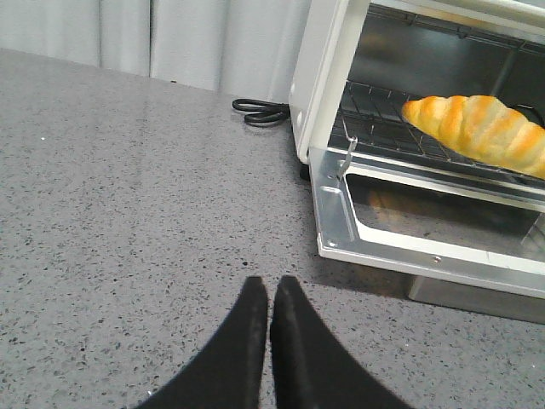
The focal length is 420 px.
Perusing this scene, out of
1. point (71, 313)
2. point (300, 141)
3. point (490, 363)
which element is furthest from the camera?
point (300, 141)

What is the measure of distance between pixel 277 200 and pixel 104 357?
0.216 meters

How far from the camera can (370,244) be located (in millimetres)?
295

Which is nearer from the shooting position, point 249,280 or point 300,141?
point 249,280

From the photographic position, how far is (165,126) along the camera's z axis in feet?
1.649

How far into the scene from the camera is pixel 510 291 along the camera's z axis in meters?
0.287

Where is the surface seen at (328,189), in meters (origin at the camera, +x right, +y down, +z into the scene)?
(0.047, 0.002, 0.354)

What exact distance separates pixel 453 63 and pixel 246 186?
35.6 cm

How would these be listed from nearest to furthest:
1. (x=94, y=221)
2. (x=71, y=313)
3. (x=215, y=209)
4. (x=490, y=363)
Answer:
1. (x=71, y=313)
2. (x=490, y=363)
3. (x=94, y=221)
4. (x=215, y=209)

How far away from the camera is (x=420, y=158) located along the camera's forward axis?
1.491 ft

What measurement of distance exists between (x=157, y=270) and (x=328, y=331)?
0.713 feet

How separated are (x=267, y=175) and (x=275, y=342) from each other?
0.349 m

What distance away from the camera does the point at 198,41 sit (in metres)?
0.635

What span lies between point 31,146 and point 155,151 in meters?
0.111

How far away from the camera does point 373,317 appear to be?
284mm

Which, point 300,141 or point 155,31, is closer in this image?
point 300,141

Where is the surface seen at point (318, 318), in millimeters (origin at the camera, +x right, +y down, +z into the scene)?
(10, 28, 89)

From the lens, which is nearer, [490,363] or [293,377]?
[293,377]

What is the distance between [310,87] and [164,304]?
25.9 cm

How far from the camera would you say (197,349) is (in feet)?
0.764

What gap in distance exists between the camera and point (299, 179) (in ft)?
1.475

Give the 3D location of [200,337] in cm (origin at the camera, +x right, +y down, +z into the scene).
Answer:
(-4.1, 8.6, 24.0)

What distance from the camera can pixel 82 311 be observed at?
0.240 meters
